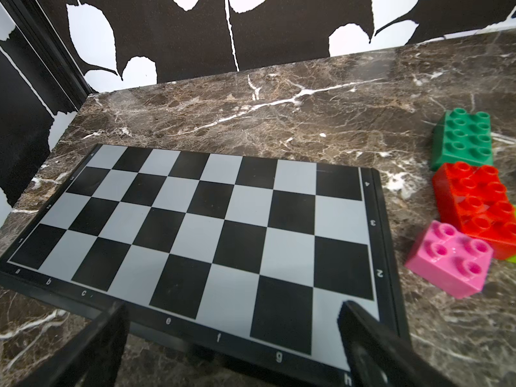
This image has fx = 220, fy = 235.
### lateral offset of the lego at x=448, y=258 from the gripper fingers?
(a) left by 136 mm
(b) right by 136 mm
(b)

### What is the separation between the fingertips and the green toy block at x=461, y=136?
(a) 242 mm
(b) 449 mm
(a)

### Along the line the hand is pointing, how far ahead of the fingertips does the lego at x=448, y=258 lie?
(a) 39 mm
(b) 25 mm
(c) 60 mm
(a)

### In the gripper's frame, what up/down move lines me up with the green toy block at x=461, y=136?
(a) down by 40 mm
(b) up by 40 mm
(b)

